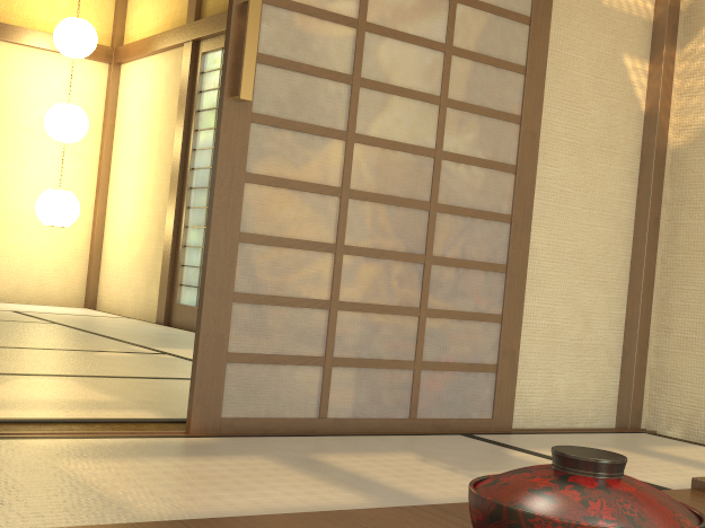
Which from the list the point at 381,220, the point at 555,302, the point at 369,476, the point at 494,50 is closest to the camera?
the point at 369,476

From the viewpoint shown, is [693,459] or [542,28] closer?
[693,459]

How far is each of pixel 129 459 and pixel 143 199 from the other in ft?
20.0

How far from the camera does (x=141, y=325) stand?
734 centimetres

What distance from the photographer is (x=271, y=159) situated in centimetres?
303

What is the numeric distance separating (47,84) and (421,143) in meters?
6.14

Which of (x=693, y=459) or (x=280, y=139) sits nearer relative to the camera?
(x=280, y=139)

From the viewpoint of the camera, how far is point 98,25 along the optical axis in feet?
29.2

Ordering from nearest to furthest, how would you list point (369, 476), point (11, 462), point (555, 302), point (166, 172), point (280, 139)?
point (11, 462) → point (369, 476) → point (280, 139) → point (555, 302) → point (166, 172)

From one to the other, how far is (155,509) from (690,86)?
3073 mm

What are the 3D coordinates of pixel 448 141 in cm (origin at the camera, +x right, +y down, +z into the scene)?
(33, -42, 345)

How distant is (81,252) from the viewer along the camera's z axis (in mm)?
8906

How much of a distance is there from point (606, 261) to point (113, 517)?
2.72 m

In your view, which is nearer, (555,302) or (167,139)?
(555,302)

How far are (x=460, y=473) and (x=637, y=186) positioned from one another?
1.94 m

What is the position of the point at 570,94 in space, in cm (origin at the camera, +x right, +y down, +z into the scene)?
(85, -66, 394)

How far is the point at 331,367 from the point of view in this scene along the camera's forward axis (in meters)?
3.19

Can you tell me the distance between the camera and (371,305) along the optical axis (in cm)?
328

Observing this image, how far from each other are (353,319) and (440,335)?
1.24 feet

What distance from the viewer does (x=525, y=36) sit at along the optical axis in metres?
3.64

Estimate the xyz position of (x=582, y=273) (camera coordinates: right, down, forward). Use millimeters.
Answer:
(916, 38, 4034)

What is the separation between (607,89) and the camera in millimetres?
4069

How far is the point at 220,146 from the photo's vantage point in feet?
9.56
